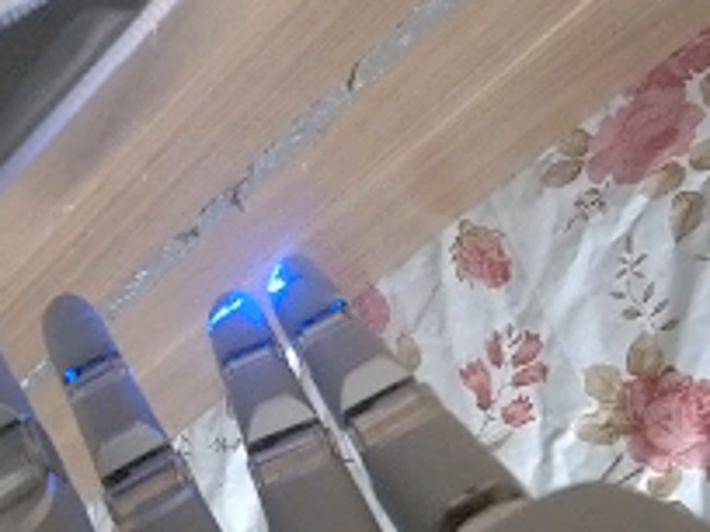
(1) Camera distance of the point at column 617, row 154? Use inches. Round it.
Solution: 20 in
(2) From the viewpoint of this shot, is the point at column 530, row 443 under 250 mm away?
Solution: Nope
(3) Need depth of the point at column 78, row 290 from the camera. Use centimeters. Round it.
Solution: 30 cm
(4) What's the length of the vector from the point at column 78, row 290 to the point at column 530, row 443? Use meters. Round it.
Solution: 0.32 m
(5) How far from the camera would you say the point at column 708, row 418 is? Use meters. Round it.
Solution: 0.47 m
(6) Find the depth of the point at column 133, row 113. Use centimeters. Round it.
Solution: 23 cm
